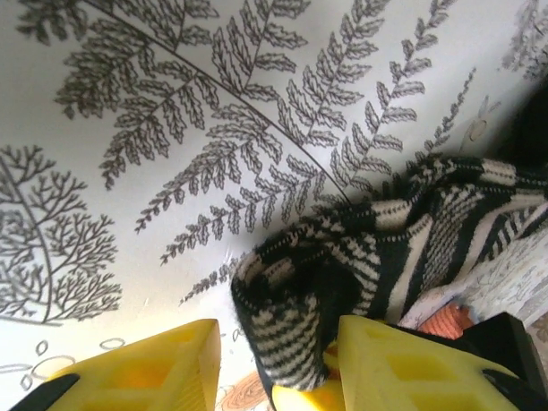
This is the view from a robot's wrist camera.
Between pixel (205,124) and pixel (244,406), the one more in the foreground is pixel (205,124).
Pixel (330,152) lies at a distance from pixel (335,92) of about 1.6 centimeters.
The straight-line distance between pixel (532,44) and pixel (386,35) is 6.2 centimeters.
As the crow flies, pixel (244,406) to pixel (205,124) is 15.2 centimeters.
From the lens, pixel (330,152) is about 8.8 centimeters away.
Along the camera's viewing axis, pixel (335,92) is 7.7 centimeters out.
